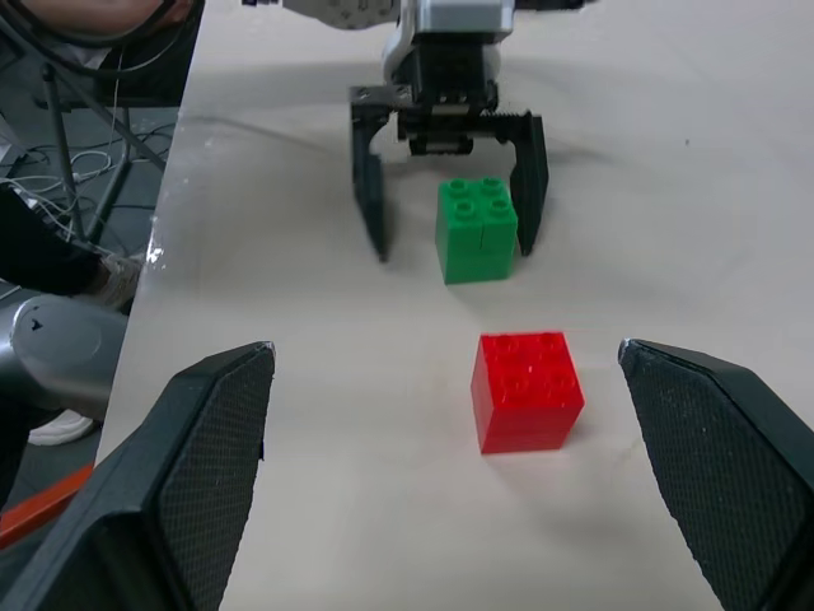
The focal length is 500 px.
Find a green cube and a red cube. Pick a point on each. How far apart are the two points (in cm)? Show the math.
Green cube: pixel (476, 222), depth ~ 21.8 cm
Red cube: pixel (527, 395), depth ~ 16.7 cm
Offset across the image ~ 6.7 cm
Depth offset = 21.8 - 16.7 = 5.1 cm
Straight-line distance = sqrt(offset across the image**2 + depth offset**2) = sqrt(6.7**2 + 5.1**2) = 8.4 cm
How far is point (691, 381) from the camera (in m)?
0.08
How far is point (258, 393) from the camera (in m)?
0.09
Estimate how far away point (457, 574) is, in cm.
16.2
